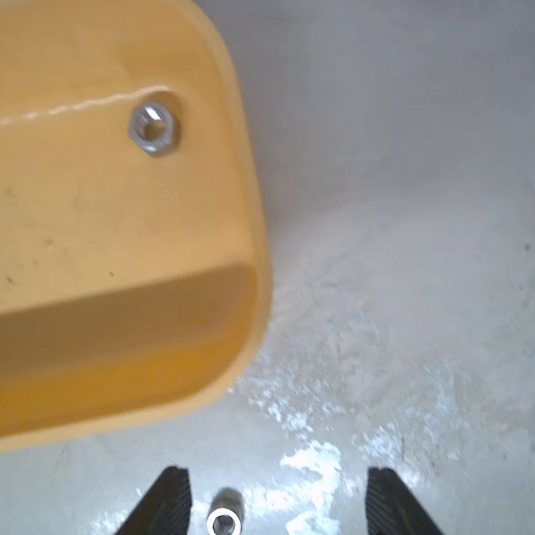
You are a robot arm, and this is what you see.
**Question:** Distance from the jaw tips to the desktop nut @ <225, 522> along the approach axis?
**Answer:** ~7 cm.

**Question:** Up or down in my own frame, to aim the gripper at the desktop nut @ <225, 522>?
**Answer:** Down.

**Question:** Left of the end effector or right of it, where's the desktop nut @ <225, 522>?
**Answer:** Left.

